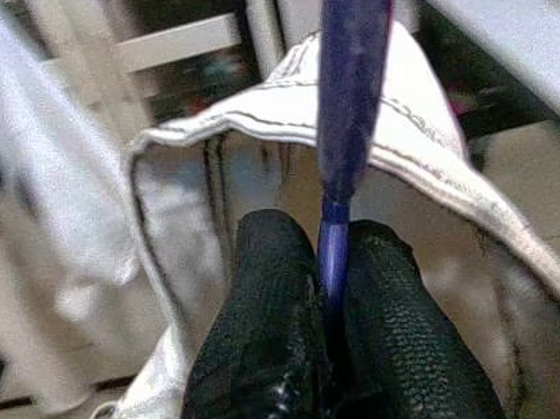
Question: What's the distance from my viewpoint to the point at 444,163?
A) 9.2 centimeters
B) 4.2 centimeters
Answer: A)

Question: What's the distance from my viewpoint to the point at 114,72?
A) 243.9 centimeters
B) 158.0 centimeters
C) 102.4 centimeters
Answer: C)

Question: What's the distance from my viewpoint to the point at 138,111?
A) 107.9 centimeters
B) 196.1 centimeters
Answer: A)

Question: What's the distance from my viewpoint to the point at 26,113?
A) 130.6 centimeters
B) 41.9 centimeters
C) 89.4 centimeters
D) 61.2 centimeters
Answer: B)

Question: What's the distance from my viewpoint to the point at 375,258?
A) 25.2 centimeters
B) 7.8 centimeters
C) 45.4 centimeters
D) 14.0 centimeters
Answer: B)

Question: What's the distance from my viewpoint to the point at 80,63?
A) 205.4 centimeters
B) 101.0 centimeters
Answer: B)

